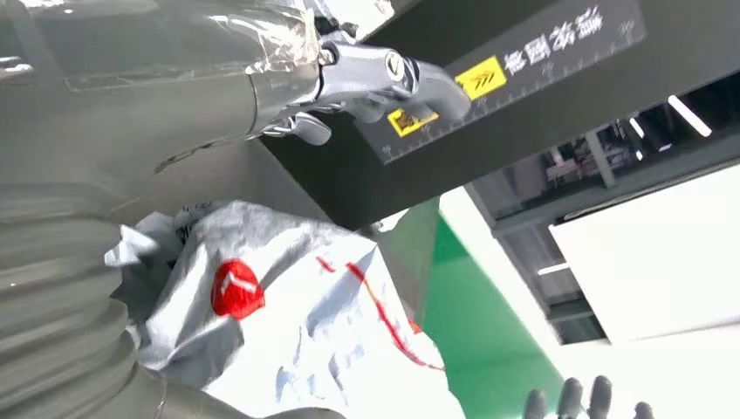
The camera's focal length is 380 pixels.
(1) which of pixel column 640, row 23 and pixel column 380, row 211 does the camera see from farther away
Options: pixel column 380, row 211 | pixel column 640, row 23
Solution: pixel column 380, row 211
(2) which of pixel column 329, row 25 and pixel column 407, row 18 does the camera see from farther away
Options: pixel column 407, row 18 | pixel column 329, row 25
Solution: pixel column 329, row 25
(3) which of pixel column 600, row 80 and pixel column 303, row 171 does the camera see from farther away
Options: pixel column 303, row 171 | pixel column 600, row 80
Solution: pixel column 303, row 171
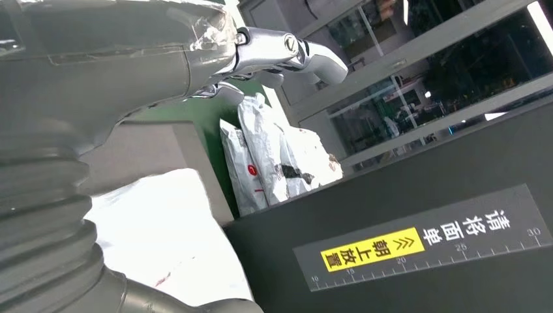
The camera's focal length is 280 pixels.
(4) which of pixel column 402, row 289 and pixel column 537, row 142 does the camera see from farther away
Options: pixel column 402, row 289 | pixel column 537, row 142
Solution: pixel column 402, row 289
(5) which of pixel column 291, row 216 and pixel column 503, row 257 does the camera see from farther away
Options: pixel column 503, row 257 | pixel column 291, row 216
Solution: pixel column 291, row 216
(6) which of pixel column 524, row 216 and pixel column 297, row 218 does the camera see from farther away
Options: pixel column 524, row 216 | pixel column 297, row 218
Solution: pixel column 297, row 218
